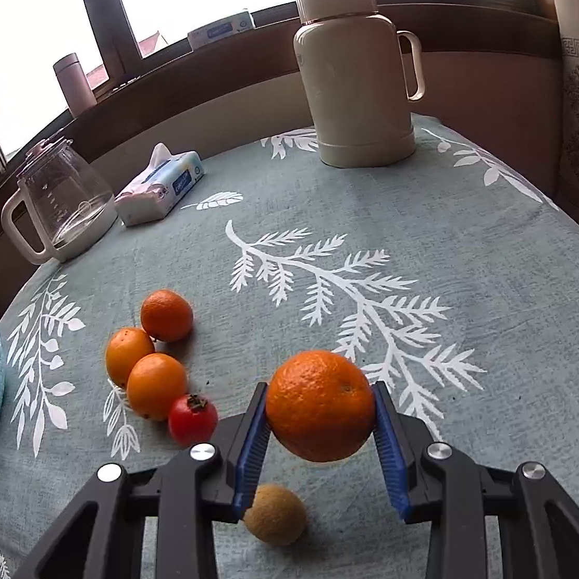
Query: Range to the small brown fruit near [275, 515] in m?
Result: Somewhere near 0.106 m.
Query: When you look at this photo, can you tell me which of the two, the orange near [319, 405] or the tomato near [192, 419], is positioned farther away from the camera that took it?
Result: The tomato, by depth.
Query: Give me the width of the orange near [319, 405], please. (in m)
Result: Approximately 0.036 m.
